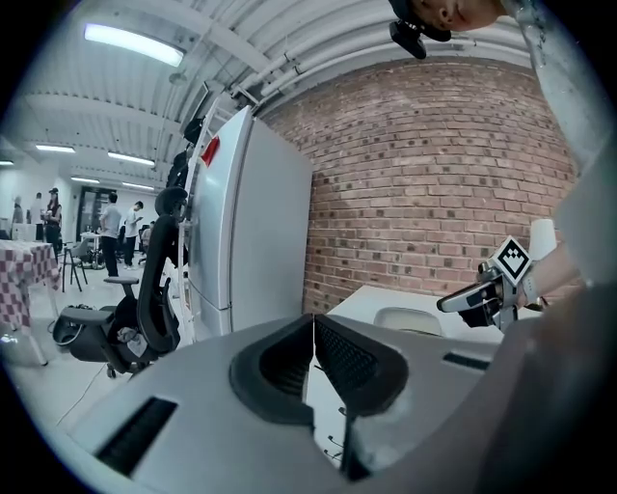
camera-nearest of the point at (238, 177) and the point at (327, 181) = The point at (238, 177)
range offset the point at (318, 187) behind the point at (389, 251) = 0.25 meters
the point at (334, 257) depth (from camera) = 0.87 meters
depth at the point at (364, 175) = 0.78 meters
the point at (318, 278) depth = 0.92 meters
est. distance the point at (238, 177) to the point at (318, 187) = 0.58 meters
